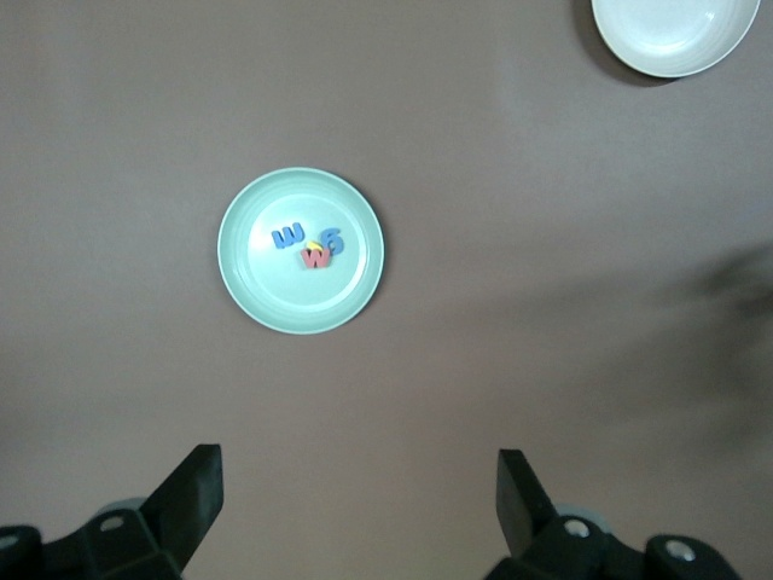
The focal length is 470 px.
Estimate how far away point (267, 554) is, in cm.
64.4
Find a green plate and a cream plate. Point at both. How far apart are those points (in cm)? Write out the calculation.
Green plate: pixel (261, 290), depth ≈ 58.4 cm
Cream plate: pixel (676, 29), depth ≈ 55.7 cm
Gap in the image plane ≈ 59.4 cm
Depth gap = 58.4 - 55.7 = 2.7 cm
Total distance = √(gap in the image plane² + depth gap²) = √(59.4² + 2.7²) = 59.5 cm
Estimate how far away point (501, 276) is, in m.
0.600
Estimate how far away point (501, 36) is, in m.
0.559
